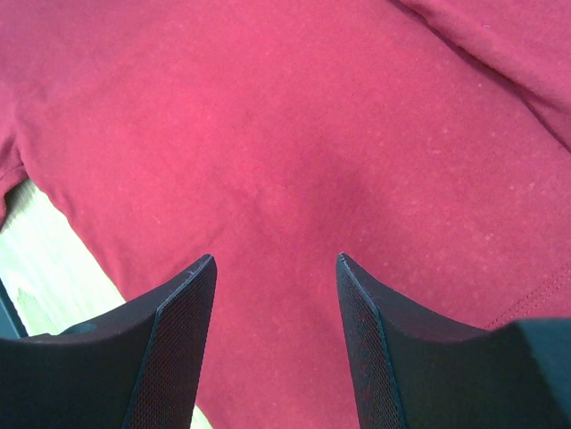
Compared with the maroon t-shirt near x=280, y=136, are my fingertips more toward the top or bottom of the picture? Bottom.
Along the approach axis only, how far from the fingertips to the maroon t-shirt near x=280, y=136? About 13 cm.
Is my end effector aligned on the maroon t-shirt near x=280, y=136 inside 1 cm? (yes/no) No.
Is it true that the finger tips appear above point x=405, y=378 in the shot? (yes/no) Yes.
